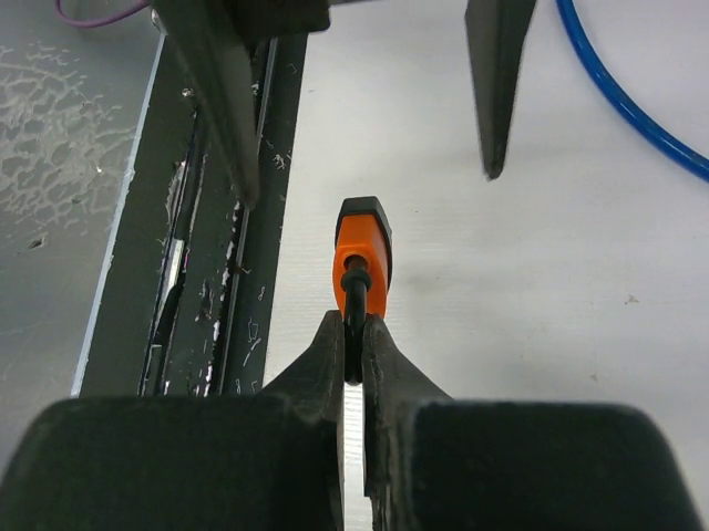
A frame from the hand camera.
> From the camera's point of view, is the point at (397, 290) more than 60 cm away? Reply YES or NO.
NO
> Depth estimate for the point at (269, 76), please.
43.3 cm
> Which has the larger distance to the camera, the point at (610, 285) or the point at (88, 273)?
The point at (88, 273)
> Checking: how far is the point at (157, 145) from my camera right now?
42.4 cm
